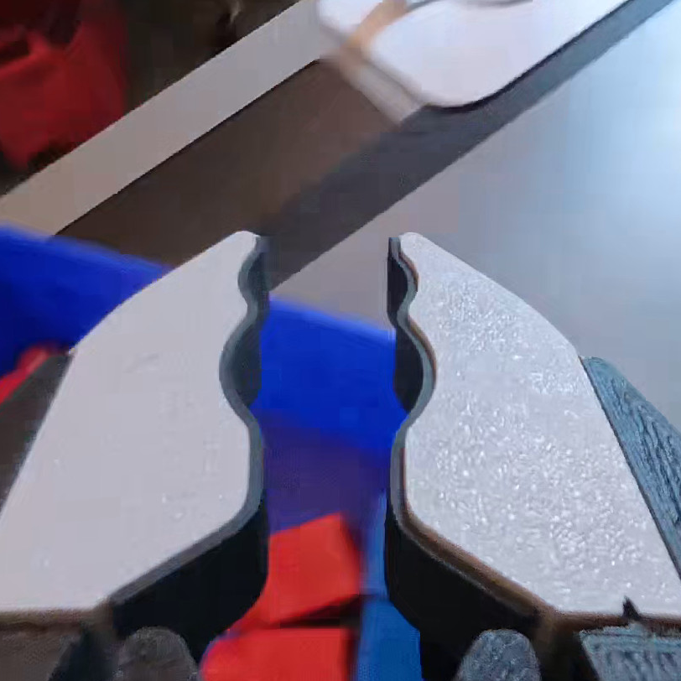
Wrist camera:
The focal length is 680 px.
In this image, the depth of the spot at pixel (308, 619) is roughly 27 cm.
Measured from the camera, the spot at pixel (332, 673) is 25 cm away.
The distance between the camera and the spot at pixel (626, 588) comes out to 7 cm.
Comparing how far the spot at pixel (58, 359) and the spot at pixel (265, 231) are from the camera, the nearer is the spot at pixel (58, 359).
